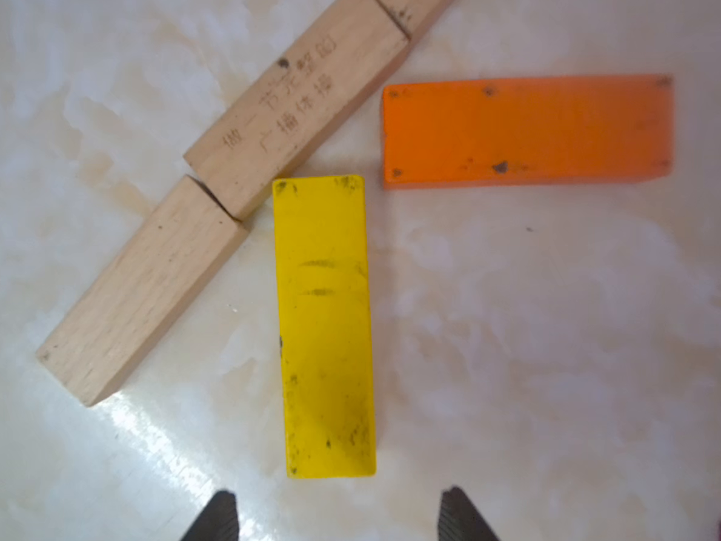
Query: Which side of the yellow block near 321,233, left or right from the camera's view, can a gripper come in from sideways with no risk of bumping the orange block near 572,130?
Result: Left
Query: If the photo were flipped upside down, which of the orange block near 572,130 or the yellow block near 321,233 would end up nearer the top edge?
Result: The yellow block
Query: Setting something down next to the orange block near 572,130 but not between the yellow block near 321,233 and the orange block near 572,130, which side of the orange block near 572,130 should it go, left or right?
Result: Right
